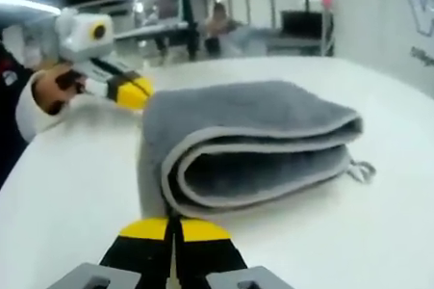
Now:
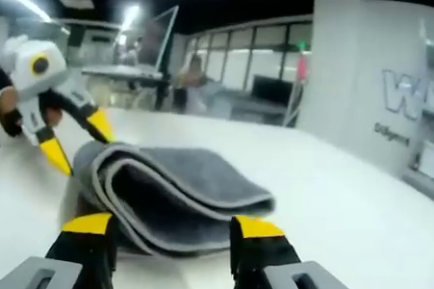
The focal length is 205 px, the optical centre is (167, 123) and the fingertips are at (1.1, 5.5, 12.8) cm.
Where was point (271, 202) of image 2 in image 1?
[359, 123]
